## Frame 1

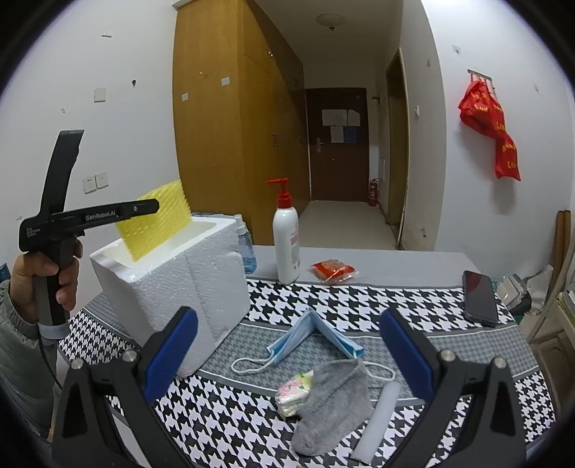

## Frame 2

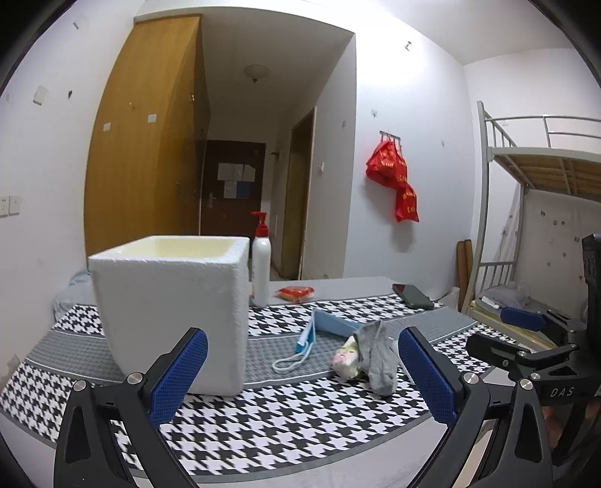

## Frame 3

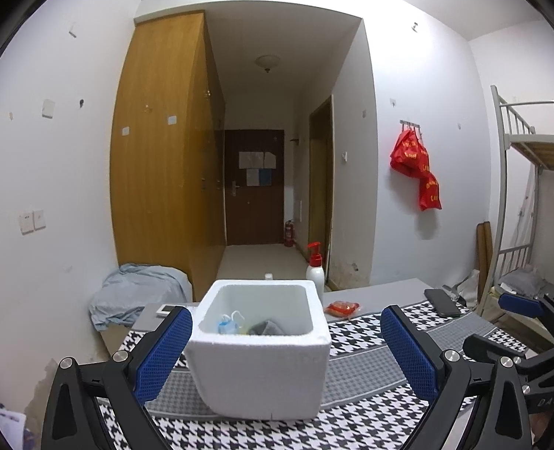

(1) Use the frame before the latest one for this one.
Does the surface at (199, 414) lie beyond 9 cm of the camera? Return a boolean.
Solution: True
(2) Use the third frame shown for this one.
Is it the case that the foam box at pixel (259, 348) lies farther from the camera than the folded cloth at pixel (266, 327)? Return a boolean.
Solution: False
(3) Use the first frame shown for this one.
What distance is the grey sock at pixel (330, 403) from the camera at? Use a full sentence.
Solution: Seen from the camera, the grey sock at pixel (330, 403) lies at a depth of 17.3 cm.
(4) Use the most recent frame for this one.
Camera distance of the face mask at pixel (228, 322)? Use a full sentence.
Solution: In camera coordinates, the face mask at pixel (228, 322) has a depth of 33.3 cm.
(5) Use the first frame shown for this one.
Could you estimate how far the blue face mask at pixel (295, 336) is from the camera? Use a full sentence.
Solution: Judging by eye, the blue face mask at pixel (295, 336) is 27.4 cm from the camera.
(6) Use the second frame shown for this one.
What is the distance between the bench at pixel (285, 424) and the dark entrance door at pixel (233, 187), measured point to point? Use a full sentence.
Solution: The distance from the bench at pixel (285, 424) to the dark entrance door at pixel (233, 187) is 390.4 cm.
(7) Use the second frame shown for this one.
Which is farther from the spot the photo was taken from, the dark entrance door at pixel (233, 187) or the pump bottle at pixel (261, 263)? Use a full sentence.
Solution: Between the dark entrance door at pixel (233, 187) and the pump bottle at pixel (261, 263), the one lying at greater depth is the dark entrance door.
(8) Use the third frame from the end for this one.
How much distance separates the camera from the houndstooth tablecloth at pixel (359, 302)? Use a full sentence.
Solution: The camera depth at the houndstooth tablecloth at pixel (359, 302) is 36.0 cm.
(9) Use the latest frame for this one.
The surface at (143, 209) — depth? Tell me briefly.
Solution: The surface at (143, 209) sits 134.1 cm from the camera.
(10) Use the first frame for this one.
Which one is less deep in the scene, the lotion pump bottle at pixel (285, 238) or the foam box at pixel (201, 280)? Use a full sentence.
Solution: In the depth comparison of the lotion pump bottle at pixel (285, 238) and the foam box at pixel (201, 280), the closer one is the foam box.
